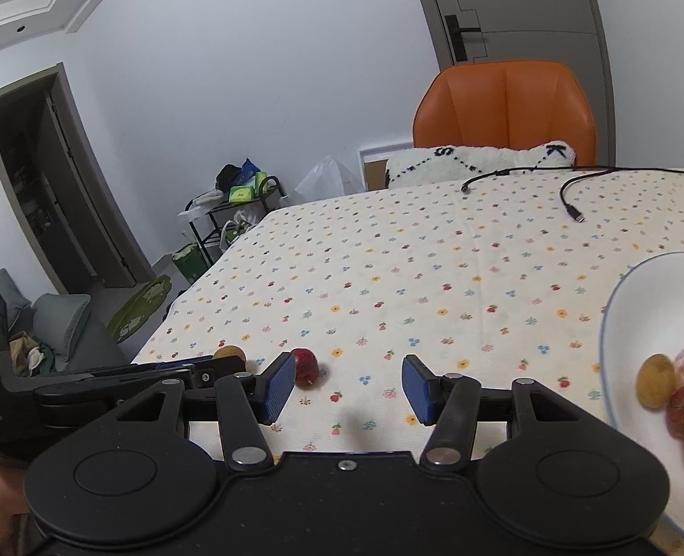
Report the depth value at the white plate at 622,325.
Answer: 0.13 metres
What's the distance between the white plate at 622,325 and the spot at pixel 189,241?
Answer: 2.38 metres
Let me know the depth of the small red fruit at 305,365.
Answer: 0.21 metres
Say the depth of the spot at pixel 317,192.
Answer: 1.57 metres
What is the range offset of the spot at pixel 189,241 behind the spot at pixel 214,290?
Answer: 1.78 metres
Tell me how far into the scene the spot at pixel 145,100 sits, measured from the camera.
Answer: 1.73 metres
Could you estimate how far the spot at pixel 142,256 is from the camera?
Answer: 2.40 metres
